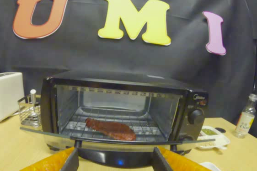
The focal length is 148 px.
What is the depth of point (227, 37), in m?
0.658
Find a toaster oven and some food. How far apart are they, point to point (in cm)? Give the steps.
Toaster oven: pixel (123, 113), depth ≈ 47.4 cm
Food: pixel (111, 128), depth ≈ 34.3 cm
Difference across the image ≈ 3.8 cm
Depth difference = 47.4 - 34.3 = 13.1 cm
Straight-line distance = √(difference across the image² + depth difference²) = √(3.8² + 13.1²) = 13.6 cm
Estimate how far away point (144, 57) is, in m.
0.657
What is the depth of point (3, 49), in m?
0.551
